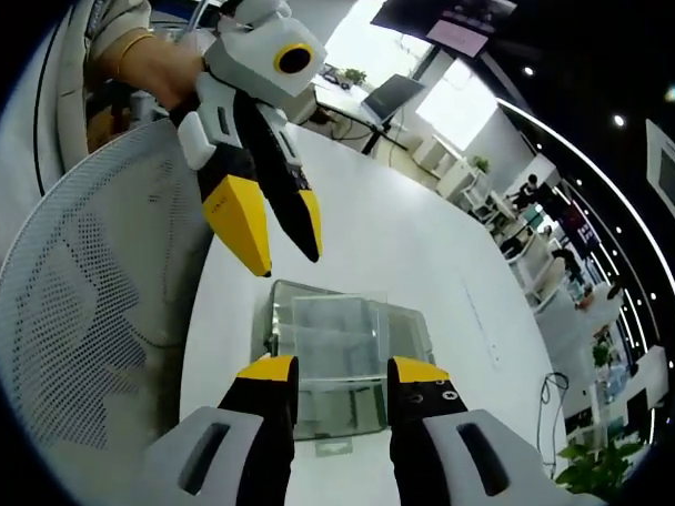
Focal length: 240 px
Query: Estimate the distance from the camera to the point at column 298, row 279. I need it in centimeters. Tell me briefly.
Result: 31.6 centimetres or so.
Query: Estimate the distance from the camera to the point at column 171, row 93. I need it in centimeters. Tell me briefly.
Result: 11.2 centimetres or so.
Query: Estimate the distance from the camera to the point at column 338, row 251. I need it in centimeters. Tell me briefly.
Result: 39.2 centimetres or so.
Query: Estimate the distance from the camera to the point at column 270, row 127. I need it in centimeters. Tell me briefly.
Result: 14.9 centimetres or so.
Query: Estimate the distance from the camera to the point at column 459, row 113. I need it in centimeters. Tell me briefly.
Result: 393.0 centimetres or so.
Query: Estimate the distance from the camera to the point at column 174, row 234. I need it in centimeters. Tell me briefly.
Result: 22.4 centimetres or so.
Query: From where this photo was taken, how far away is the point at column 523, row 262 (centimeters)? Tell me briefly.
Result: Around 167.7 centimetres.
